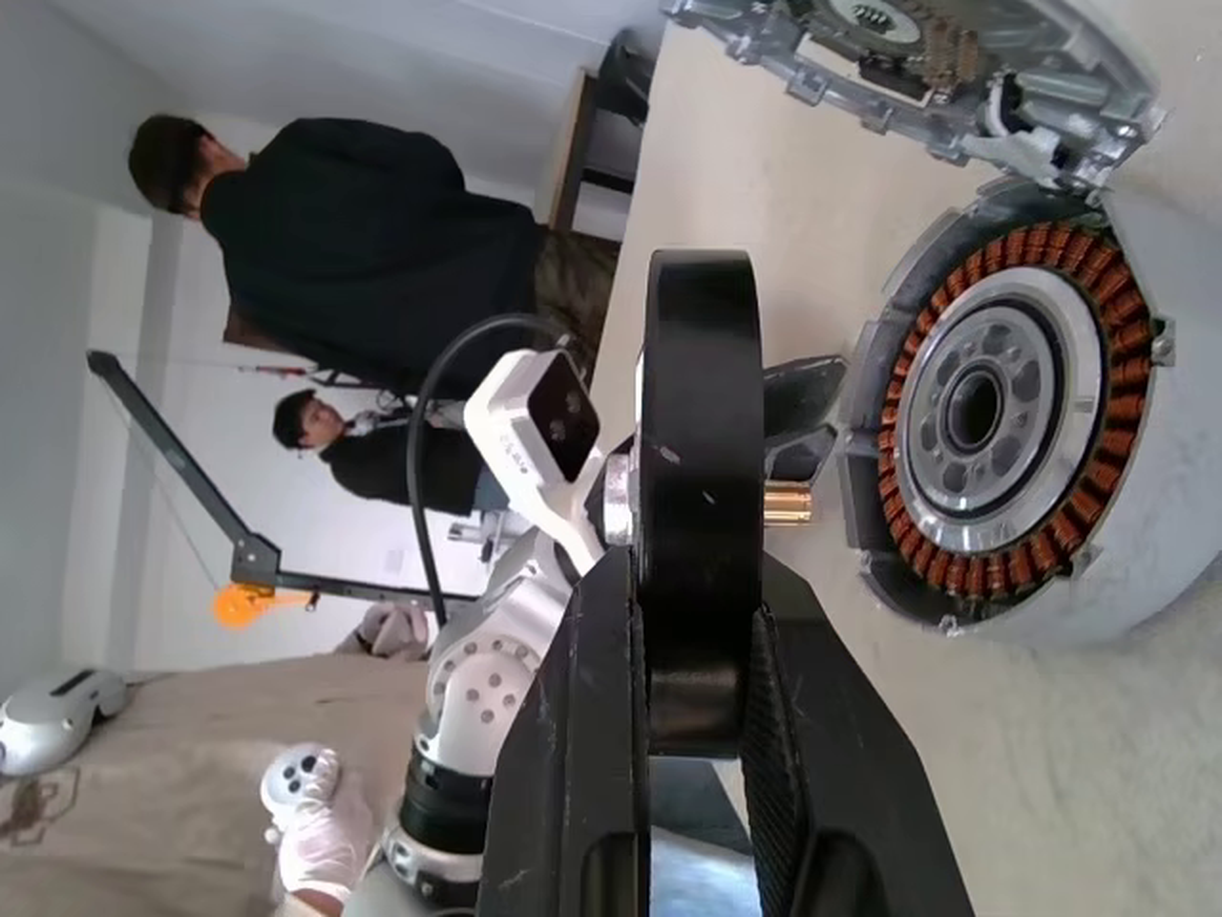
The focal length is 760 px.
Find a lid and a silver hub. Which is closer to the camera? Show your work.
Lid: pixel (1024, 86), depth ≈ 11.1 cm
Silver hub: pixel (999, 405), depth ≈ 15.3 cm
Depths: 11.1 < 15.3
Answer: lid
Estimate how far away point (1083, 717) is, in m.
0.150
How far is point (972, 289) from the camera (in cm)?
16.7
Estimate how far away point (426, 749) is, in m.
0.313
